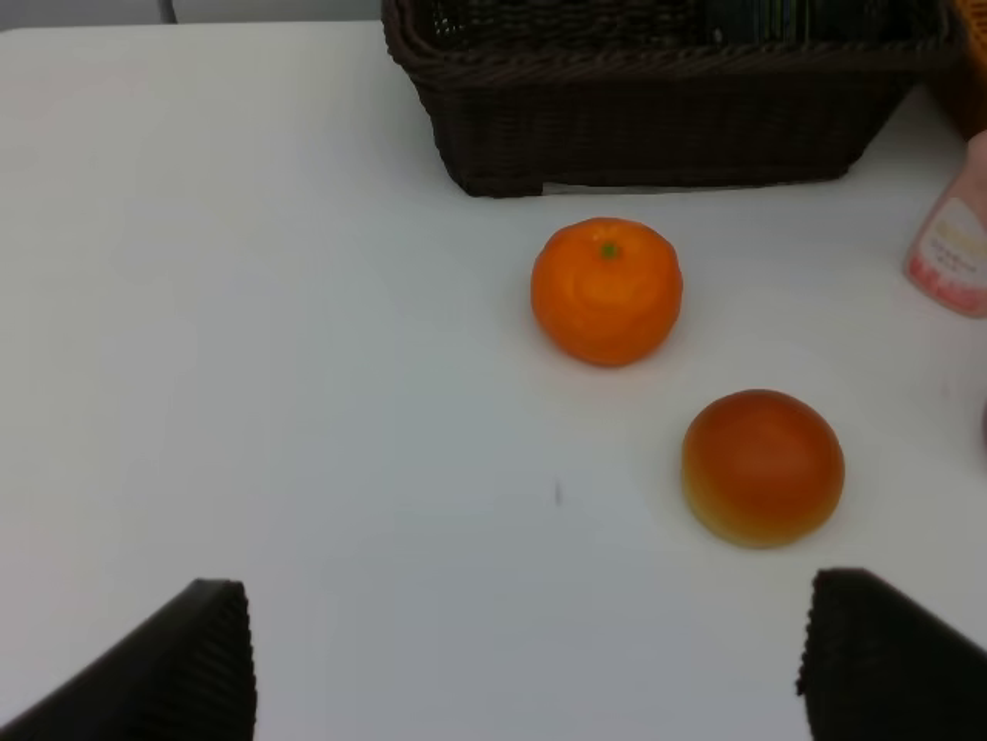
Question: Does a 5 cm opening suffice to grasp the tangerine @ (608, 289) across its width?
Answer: nope

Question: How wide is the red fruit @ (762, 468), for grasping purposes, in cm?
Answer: 6.1 cm

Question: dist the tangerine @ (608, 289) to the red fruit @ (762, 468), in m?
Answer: 0.106 m

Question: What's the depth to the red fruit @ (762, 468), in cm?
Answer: 35.5 cm

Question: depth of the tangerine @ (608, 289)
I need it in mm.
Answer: 412 mm

